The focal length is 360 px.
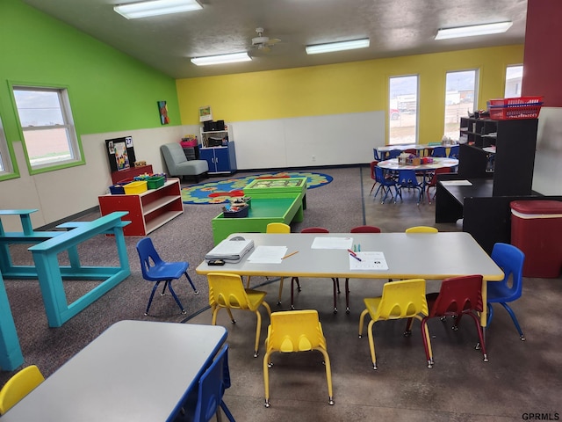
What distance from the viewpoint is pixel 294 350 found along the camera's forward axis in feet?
7.29

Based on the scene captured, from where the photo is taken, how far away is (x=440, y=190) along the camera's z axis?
5.71m

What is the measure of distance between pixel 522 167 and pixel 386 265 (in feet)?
9.20

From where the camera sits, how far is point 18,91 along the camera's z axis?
641cm

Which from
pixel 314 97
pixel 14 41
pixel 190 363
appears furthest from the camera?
pixel 314 97

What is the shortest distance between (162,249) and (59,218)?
3.05m

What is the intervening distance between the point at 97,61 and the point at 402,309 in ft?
27.9

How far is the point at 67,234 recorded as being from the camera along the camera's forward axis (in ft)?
12.5

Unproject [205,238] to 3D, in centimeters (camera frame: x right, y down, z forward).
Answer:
(-121, 44, 572)

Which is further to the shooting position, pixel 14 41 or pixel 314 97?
pixel 314 97

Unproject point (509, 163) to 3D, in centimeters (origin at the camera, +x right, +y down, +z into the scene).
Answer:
(275, -56, 430)

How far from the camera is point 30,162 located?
647cm

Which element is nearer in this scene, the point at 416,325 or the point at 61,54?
the point at 416,325

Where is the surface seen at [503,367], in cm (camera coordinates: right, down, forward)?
(159, 111, 255)

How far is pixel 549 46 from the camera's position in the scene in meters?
4.34

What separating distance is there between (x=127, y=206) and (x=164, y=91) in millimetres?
6423

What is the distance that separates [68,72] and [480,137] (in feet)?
26.0

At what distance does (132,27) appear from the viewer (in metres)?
7.41

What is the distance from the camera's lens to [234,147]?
39.5 ft

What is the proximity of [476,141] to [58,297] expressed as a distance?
6348 millimetres

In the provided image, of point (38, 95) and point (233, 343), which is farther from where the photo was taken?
point (38, 95)

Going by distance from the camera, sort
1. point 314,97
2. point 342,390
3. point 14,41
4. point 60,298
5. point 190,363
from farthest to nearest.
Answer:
point 314,97 → point 14,41 → point 60,298 → point 342,390 → point 190,363

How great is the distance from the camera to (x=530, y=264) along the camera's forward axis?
12.6 ft
